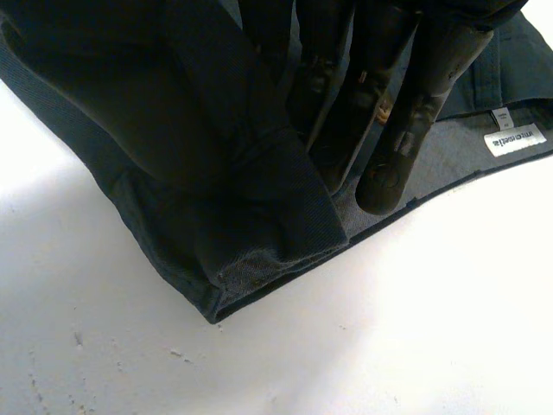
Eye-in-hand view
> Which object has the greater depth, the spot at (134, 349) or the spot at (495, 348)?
spot at (495, 348)
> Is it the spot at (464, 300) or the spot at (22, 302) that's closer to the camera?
spot at (22, 302)
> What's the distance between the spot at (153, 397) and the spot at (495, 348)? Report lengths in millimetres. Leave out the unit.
167
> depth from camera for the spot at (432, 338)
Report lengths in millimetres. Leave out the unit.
164
